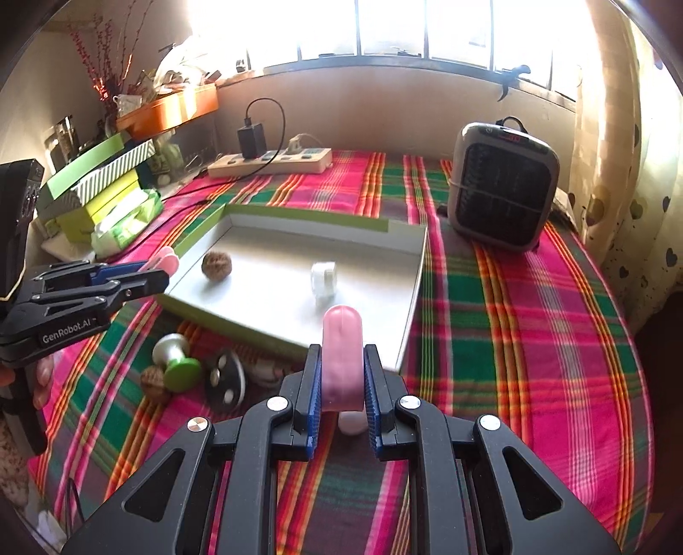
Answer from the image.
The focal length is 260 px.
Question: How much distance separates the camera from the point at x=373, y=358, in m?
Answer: 0.105

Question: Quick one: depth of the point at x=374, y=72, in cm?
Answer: 40.7

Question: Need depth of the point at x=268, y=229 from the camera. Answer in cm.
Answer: 29.5

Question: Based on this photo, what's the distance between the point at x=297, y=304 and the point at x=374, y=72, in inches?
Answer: 19.9

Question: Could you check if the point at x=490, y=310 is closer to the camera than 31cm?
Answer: yes

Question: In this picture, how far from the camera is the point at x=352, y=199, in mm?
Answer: 349

